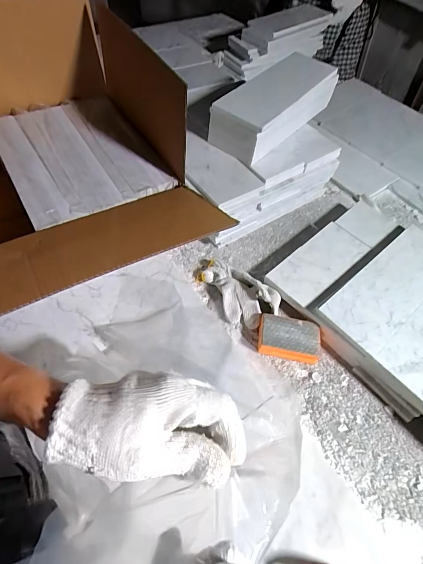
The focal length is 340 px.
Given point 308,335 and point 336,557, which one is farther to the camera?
point 308,335

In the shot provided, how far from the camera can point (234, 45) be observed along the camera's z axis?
1026 millimetres

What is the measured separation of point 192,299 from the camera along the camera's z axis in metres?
0.577

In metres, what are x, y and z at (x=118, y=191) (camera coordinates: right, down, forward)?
(-0.151, -0.147, 0.551)

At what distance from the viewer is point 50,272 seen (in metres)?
0.399

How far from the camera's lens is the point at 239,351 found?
52.6cm

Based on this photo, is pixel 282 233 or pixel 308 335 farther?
pixel 282 233

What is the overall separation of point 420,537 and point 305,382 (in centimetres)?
22.3

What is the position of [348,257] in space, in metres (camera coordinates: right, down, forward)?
(0.252, -0.045, 0.624)

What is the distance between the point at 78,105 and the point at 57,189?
277mm

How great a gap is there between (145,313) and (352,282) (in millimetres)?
345

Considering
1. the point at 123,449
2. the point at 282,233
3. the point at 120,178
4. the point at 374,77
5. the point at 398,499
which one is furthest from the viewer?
the point at 374,77

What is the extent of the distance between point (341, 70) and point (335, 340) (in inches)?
50.93

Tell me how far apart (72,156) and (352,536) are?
699 mm

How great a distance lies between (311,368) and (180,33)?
135.0 cm

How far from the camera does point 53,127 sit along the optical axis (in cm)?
63.9

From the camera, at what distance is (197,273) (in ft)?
2.015

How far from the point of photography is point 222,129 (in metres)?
0.612

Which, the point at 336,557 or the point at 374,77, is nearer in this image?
the point at 336,557

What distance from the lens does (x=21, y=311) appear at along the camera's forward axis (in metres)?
0.530

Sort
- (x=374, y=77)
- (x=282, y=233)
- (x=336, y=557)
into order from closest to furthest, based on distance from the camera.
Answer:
(x=336, y=557) < (x=282, y=233) < (x=374, y=77)

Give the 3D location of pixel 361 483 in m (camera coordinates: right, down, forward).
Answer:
(0.198, 0.267, 0.449)

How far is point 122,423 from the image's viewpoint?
0.213 metres
